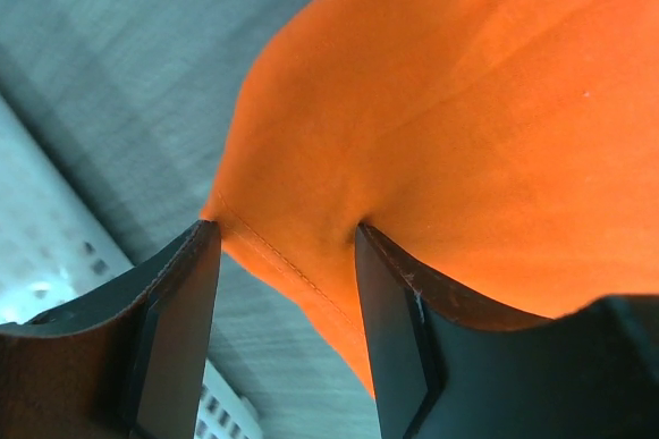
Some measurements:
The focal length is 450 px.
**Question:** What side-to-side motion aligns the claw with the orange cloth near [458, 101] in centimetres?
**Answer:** 4.5 centimetres right

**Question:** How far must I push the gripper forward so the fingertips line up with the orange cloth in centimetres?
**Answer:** 0.6 centimetres

